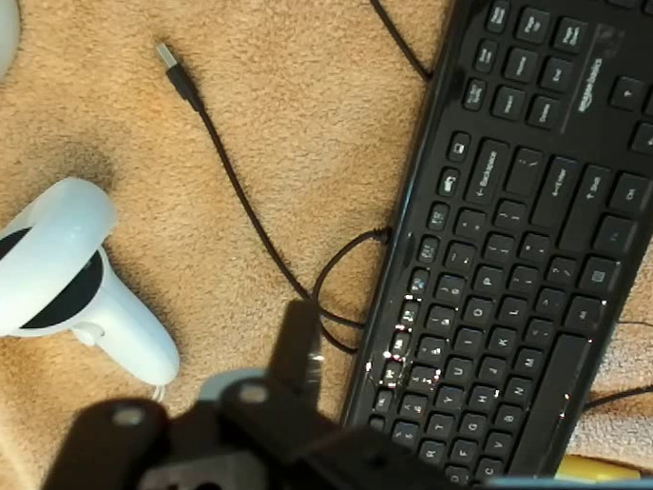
Question: Range to the white controller at x=34, y=277, in cm?
Answer: 33.3

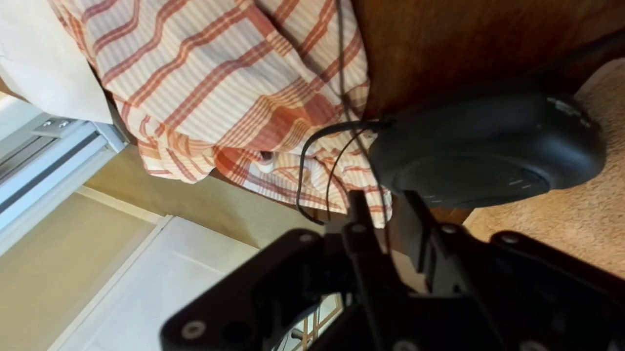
Question: Range to the surface at x=138, y=326, in cm?
Answer: 241.5

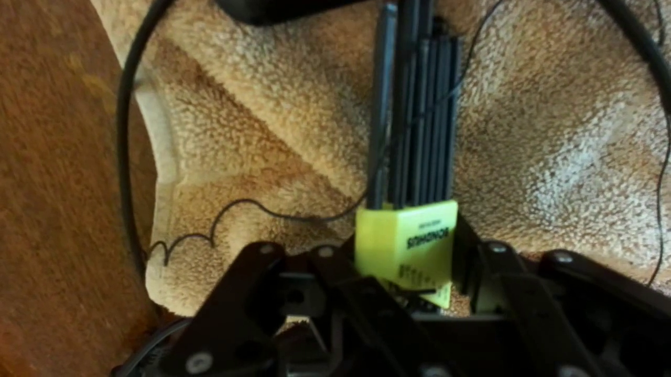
Question: Range to the towel at x=572, y=151, in cm?
Answer: 16.6

